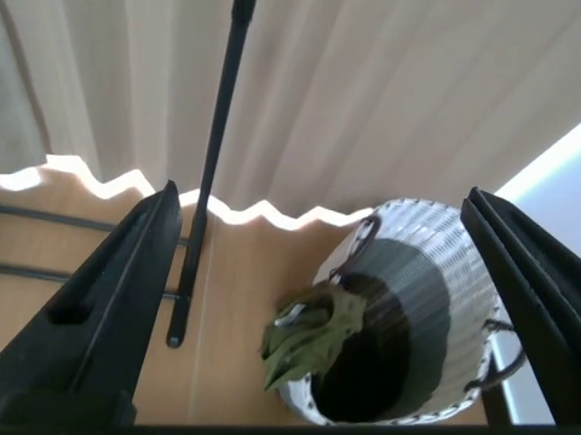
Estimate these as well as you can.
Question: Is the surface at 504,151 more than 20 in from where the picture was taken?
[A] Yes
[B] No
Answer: [A] Yes

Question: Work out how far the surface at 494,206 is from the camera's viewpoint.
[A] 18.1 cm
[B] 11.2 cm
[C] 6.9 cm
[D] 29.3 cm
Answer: [A] 18.1 cm

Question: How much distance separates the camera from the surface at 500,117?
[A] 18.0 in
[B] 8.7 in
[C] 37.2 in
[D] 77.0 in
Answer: [C] 37.2 in

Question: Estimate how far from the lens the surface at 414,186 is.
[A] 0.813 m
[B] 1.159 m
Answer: [B] 1.159 m

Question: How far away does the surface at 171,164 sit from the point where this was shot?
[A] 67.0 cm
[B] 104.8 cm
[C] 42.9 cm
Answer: [B] 104.8 cm

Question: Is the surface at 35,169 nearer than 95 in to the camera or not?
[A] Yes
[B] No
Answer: [A] Yes

